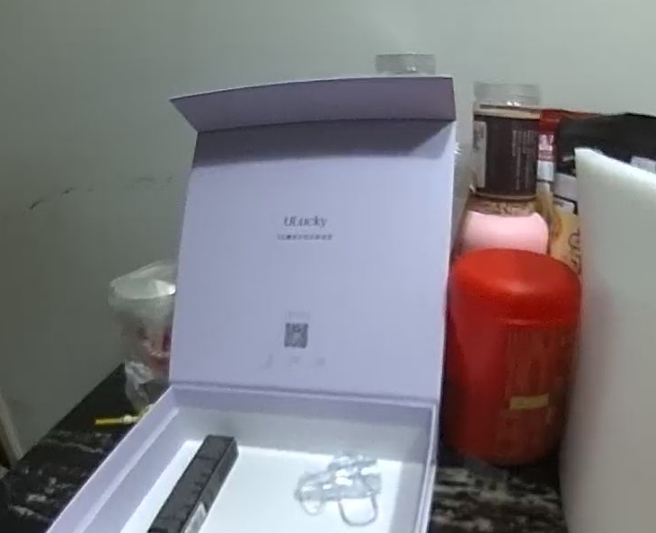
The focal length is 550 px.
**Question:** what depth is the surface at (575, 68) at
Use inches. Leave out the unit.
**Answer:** 19.5

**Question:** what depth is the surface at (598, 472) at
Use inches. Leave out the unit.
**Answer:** 11.2

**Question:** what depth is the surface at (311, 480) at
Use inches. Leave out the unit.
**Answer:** 15.5

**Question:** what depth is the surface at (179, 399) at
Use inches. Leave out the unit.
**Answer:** 17.4

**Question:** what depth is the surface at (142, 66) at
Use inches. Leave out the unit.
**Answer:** 24.6

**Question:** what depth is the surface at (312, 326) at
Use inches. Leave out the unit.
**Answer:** 16.5

